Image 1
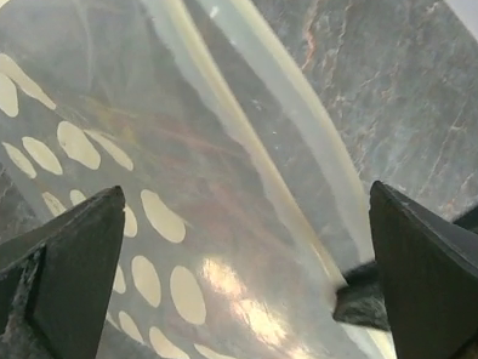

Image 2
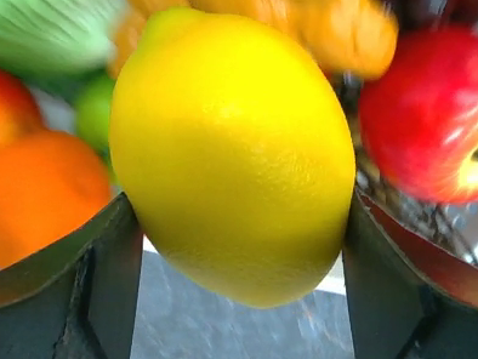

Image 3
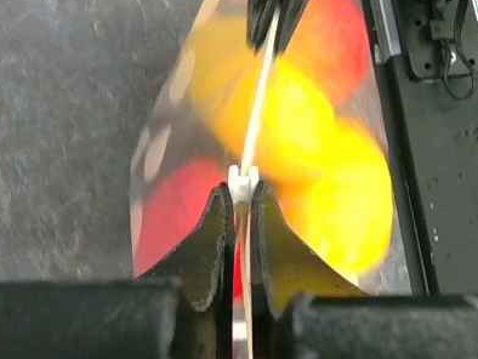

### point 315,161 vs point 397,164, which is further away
Point 397,164.

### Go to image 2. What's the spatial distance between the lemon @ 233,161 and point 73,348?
About 0.051 m.

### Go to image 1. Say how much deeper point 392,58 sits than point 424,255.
About 0.393 m.

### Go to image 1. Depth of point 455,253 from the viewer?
About 0.091 m.

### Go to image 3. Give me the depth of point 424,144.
About 0.391 m.

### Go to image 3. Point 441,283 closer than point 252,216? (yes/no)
No.

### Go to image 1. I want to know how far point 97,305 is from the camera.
About 0.126 m.

